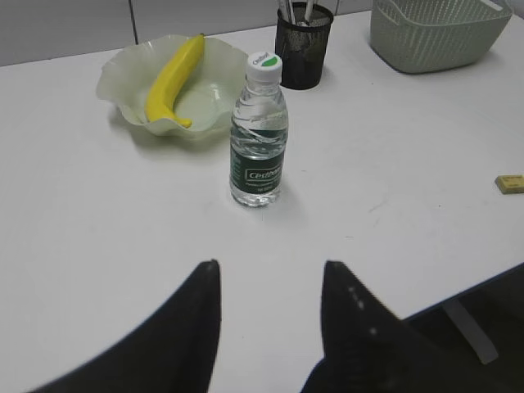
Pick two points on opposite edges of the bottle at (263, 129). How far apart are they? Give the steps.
Real span ≈ 5.5 cm
Endpoints: (231, 128), (288, 131)
Span in pixels = √((288 - 231)² + (131 - 128)²) = 57 px
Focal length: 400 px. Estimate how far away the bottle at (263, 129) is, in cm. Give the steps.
Distance from the camera = focal length · real span / span in pixels = 400 · 5.5 / 57 = 38.6 cm
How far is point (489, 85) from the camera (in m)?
0.67
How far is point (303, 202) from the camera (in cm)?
47.0
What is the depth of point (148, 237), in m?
0.42
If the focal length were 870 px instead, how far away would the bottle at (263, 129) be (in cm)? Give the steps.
Distance from the camera = focal length · real span / span in pixels = 870 · 5.5 / 57 = 83.9 cm
